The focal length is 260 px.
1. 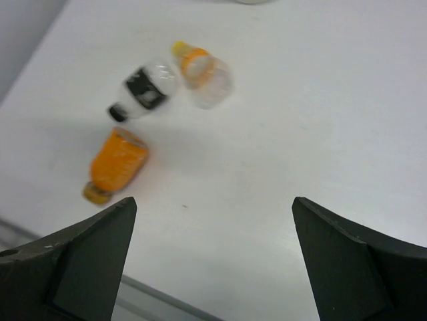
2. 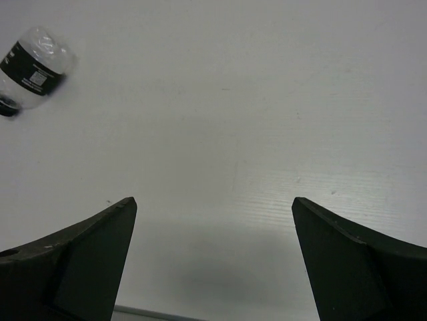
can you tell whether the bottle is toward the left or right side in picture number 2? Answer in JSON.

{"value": "left"}

